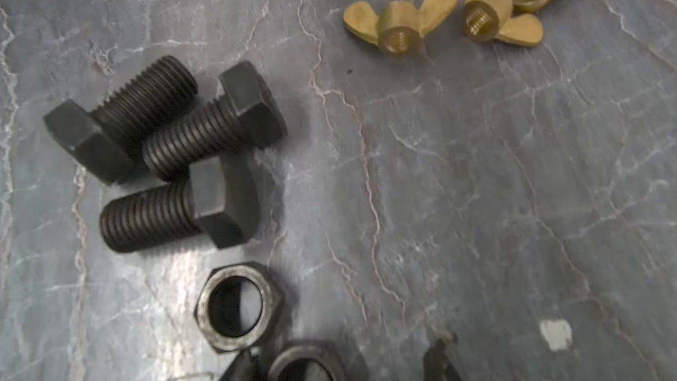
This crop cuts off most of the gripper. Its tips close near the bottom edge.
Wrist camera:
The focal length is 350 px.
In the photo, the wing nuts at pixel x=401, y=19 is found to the right of the gripper.
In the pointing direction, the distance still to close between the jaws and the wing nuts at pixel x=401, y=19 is 7 centimeters.
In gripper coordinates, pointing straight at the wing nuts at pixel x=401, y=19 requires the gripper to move up.
